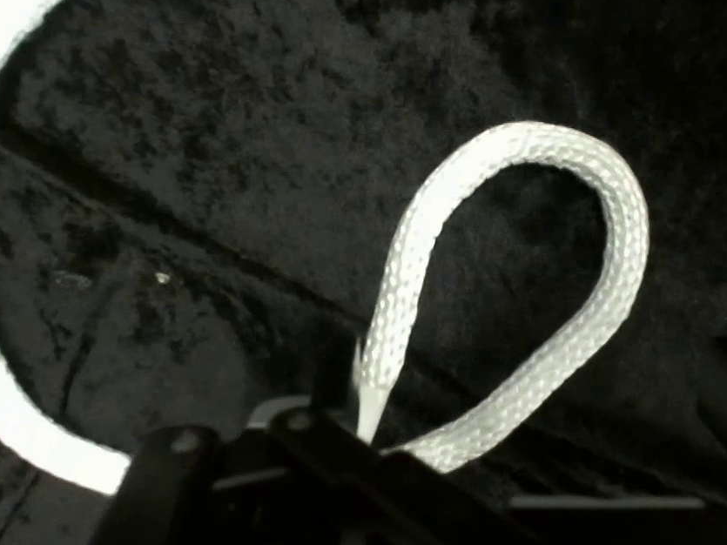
Distance of the point at (91,261) from the lens? Reply in plain English.
Answer: The z-distance from the camera to the point at (91,261) is 21.7 centimetres.
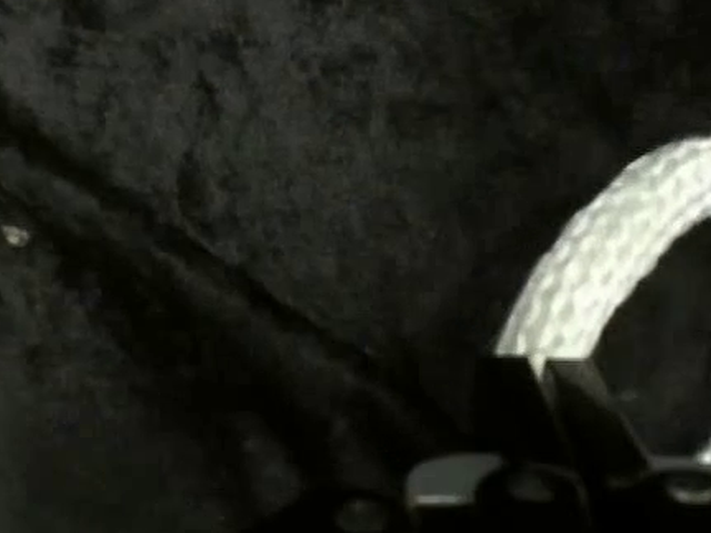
Distance of the point at (353,517) from the lens? Reply in plain English.
Answer: The z-distance from the camera to the point at (353,517) is 12.0 centimetres.
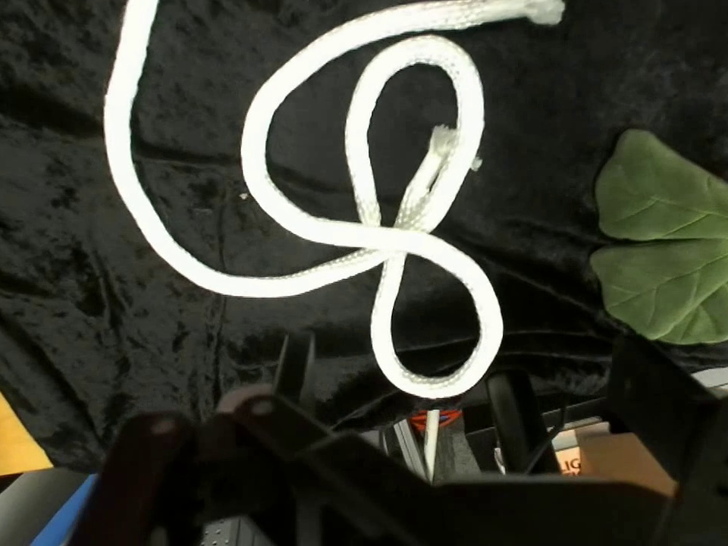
Distance of the point at (71,252) from the lens? Reply in plain English.
Answer: The z-distance from the camera to the point at (71,252) is 37.3 centimetres.
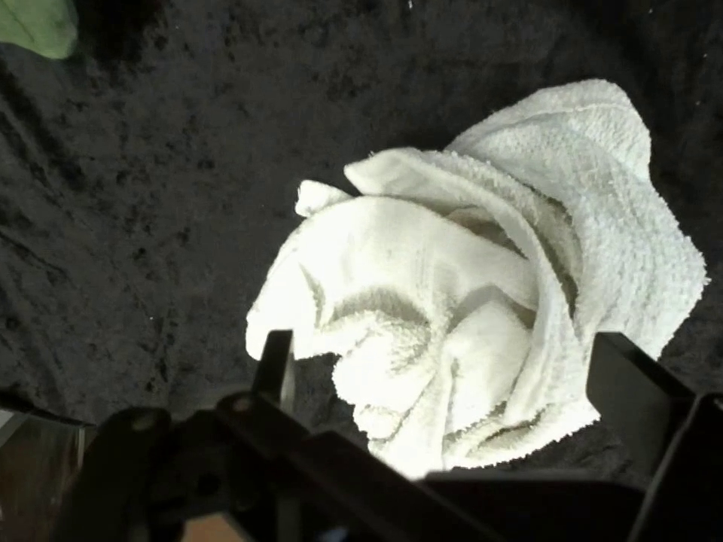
Distance of the point at (573,24) from the lens? Reply in plain English.
Answer: The z-distance from the camera to the point at (573,24) is 20.6 centimetres.
